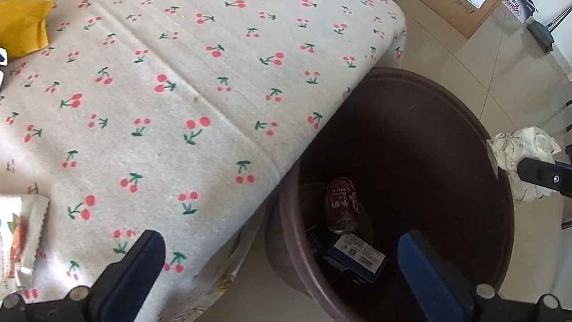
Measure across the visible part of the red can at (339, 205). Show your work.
Physical span ≈ 4.9 cm
Opposite edges: (325, 207), (357, 204)
Span in the image = sqrt((357 - 325)^2 + (207 - 204)^2) = 32 px
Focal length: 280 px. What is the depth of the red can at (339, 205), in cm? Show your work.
Depth = focal length * physical span / span in the image = 280 * 4.9 / 32 = 42.9 cm
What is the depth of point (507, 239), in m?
0.209
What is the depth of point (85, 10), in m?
0.182
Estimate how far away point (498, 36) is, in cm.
106.2
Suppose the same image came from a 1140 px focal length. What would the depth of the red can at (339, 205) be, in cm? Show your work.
Depth = focal length * physical span / span in the image = 1140 * 4.9 / 32 = 174.6 cm
